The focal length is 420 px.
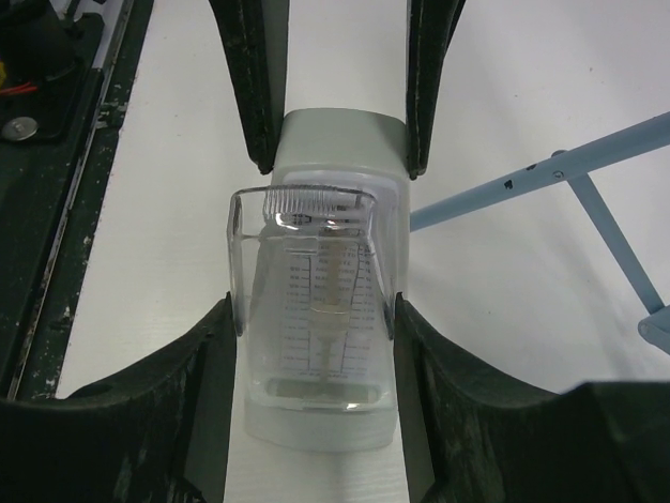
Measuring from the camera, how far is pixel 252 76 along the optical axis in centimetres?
10.4

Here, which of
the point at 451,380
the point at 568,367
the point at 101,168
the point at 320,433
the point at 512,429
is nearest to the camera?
the point at 512,429

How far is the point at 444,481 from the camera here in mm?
78

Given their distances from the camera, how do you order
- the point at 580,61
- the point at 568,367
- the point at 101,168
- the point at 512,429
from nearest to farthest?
1. the point at 512,429
2. the point at 568,367
3. the point at 101,168
4. the point at 580,61

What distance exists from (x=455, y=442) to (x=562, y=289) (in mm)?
298

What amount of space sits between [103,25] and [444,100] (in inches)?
15.34

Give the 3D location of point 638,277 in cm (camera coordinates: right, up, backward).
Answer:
(18.8, -1.6, -25.7)

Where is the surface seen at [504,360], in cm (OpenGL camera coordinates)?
(11.9, -7.6, -29.2)

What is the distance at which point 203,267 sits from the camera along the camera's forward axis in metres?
0.318

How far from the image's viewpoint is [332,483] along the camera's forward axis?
0.808 ft

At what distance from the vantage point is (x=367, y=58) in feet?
1.529

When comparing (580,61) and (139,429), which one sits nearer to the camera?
(139,429)

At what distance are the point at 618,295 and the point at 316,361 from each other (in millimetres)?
289

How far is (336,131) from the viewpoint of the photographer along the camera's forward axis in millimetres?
120

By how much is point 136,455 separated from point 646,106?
0.566 meters

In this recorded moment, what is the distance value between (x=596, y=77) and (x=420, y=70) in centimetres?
48.9

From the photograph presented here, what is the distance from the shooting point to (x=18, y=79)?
1.323 feet

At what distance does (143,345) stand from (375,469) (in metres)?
0.172

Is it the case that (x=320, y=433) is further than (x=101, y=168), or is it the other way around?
(x=101, y=168)

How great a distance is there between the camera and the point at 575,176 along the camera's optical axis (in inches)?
8.15

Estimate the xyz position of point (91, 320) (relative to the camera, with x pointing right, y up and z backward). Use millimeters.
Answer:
(-170, -48, -291)

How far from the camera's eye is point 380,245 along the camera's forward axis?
11.5 cm

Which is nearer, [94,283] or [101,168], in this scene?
[94,283]
